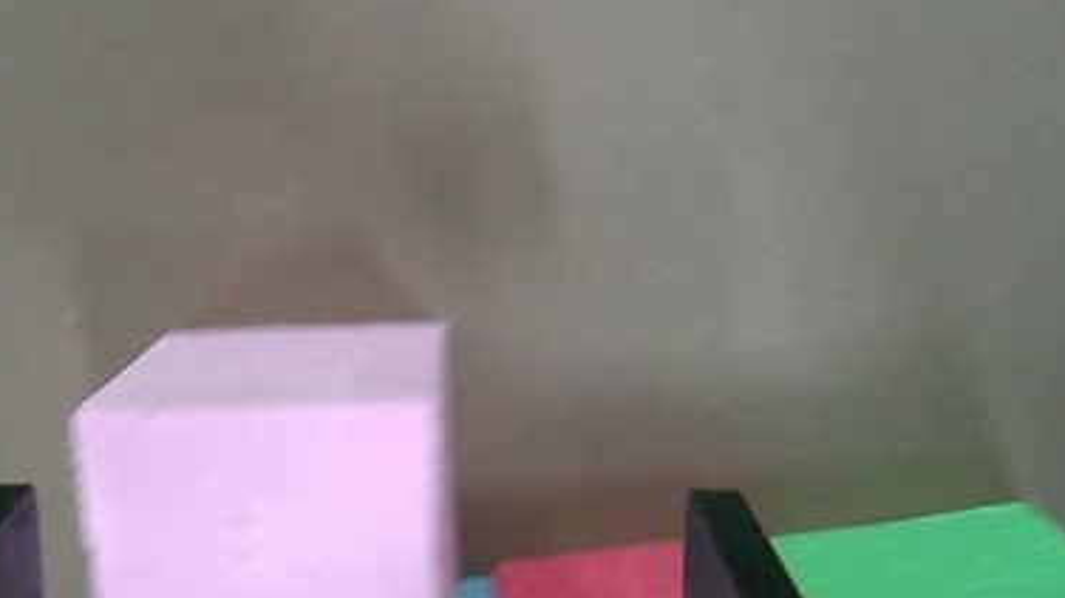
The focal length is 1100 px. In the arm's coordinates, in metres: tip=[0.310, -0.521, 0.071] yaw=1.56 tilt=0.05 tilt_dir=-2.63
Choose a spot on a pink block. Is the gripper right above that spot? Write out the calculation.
Pink block: at (262, 466)
Going straight down, the gripper lands at: (372, 503)
Gap right in the image ≈ -0.018 m
Gap up in the image ≈ 0.007 m
Image right, in the arm's axes = (cos(yaw), sin(yaw)) = (cos(1.56), sin(1.56)) = (0.011, 1.000)
Image up, in the arm's axes = (-sin(yaw), cos(yaw)) = (-1.000, 0.011)
Move = gap right * image right + gap up * image up = -0.018 * (0.011, 1.000) + 0.007 * (-1.000, 0.011) = (-0.007, -0.018) m
New position = tip + move = (0.310, -0.521) + (-0.007, -0.018) = (0.303, -0.539) m
Length of the move = sqrt((-0.007)^2 + (-0.018)^2) = 0.019 m
Lined up (within 0.02 m)? 0.019 < 0.02, so yes
